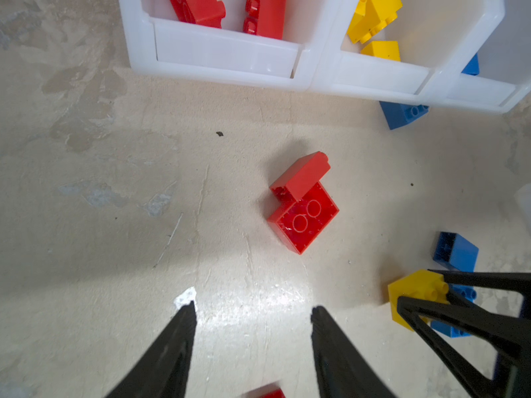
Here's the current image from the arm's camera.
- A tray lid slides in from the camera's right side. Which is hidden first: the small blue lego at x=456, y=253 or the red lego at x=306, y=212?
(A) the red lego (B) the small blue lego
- (B) the small blue lego
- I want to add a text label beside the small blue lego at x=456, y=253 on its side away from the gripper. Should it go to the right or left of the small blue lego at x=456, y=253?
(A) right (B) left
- (A) right
